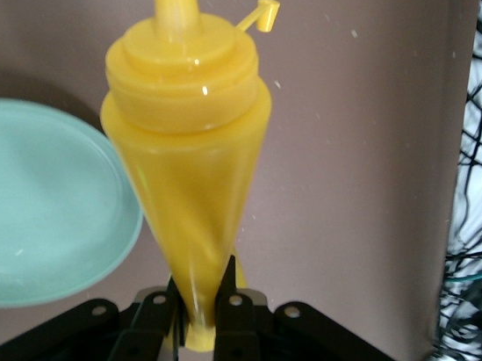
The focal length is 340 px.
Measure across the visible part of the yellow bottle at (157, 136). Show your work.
Physical size ≈ 4.5 cm
Opposite edges: (102, 123), (255, 161)
Size in pixels = √((255 − 102)² + (161 − 123)²) = 158 px
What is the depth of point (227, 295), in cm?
12.1
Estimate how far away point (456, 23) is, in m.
0.360
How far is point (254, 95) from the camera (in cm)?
9.4
